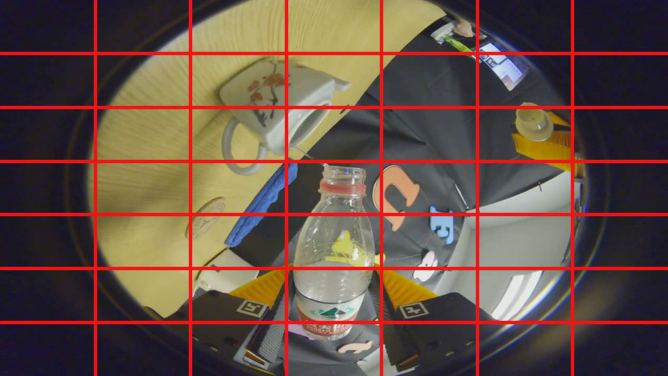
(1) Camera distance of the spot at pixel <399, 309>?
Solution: About 2.4 inches.
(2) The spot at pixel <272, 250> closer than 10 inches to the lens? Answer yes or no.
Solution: No
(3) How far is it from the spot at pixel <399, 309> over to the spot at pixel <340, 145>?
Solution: Around 31.4 inches.
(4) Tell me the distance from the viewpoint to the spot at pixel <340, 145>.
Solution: 31.0 inches, roughly.
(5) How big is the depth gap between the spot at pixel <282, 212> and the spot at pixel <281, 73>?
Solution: The gap is 22.3 inches.
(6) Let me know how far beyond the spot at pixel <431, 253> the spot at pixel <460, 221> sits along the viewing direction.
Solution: Looks like 9.4 inches.
